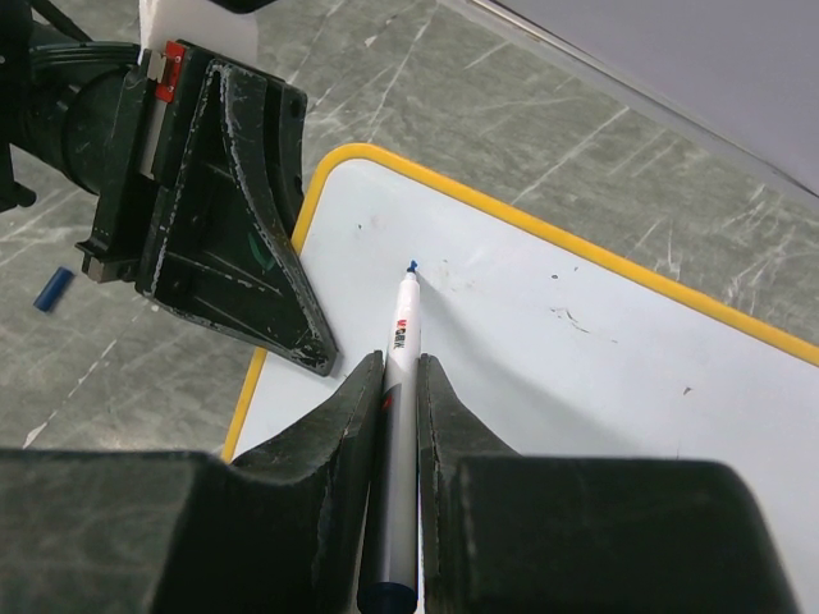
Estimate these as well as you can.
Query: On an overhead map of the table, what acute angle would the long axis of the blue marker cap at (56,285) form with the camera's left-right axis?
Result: 65°
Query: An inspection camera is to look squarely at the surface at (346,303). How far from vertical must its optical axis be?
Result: 32°
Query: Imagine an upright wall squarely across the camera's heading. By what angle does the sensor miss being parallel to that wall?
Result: 74°
